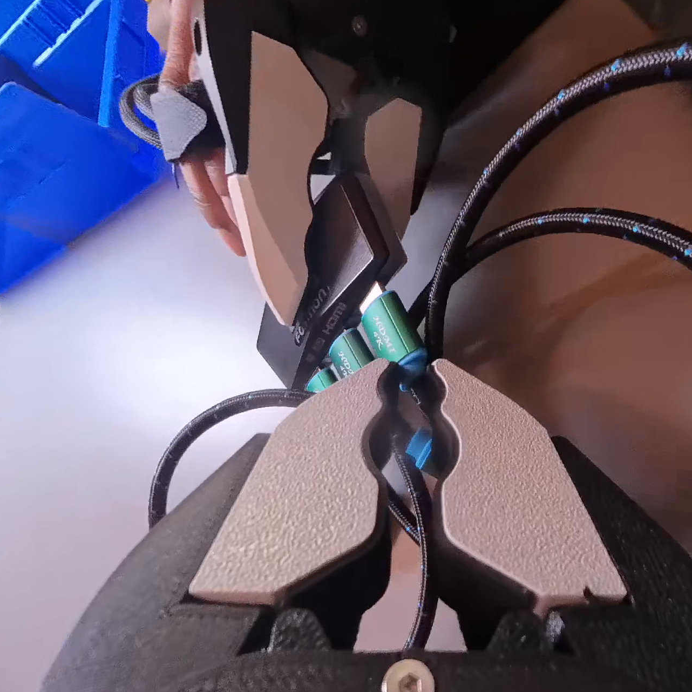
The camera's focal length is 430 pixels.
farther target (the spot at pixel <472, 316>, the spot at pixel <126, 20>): The spot at pixel <126, 20>
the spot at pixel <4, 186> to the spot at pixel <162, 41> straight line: 23 centimetres
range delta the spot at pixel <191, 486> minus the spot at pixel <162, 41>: -25 centimetres
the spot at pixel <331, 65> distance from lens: 18 centimetres
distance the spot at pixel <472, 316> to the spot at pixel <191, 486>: 19 centimetres
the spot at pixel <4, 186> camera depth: 40 centimetres
